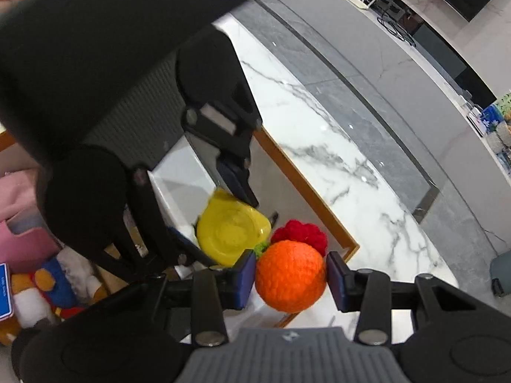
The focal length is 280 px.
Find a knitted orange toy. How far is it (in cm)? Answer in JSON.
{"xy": [291, 269], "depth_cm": 11.8}
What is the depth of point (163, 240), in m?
0.143
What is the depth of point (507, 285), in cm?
110.2
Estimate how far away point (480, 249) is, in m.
1.254
